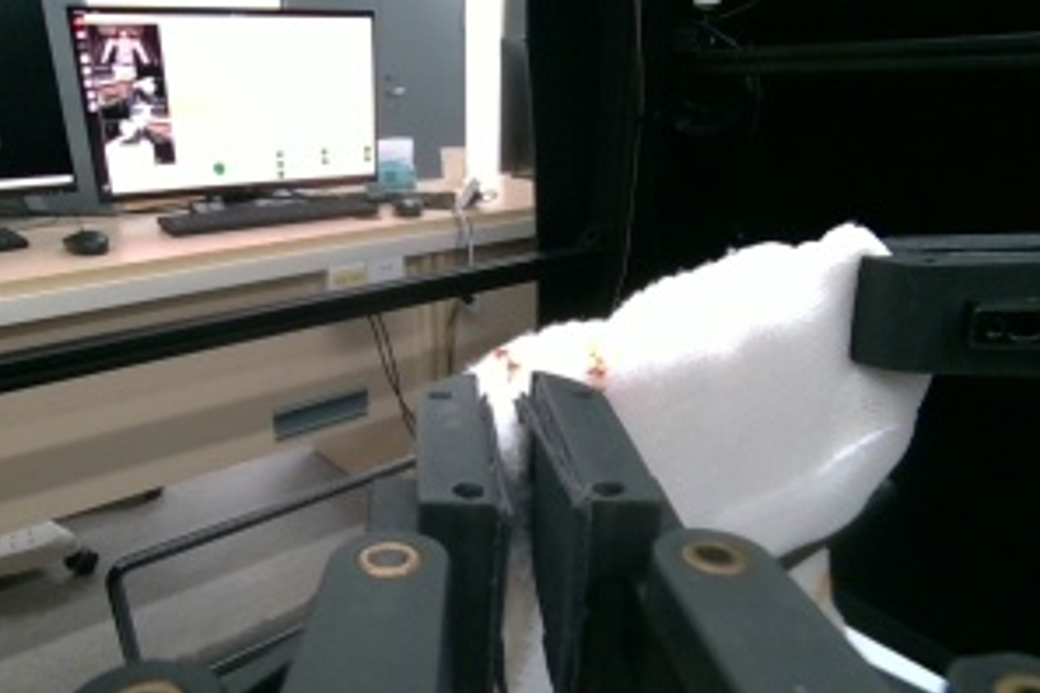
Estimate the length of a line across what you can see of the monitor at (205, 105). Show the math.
Physical size ~ 60.2 cm
Edges: (82, 105), (376, 105)
Size in pixels = 376 - 82 = 294 px
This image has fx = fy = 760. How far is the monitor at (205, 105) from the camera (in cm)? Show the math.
Distance from the camera = focal length * physical size / size in pixels = 760 * 60.2 / 294 = 155.6 cm
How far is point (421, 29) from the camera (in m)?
4.675
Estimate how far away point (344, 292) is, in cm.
110.2
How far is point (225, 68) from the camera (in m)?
1.515
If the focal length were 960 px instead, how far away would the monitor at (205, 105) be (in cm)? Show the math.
Distance from the camera = focal length * physical size / size in pixels = 960 * 60.2 / 294 = 196.6 cm
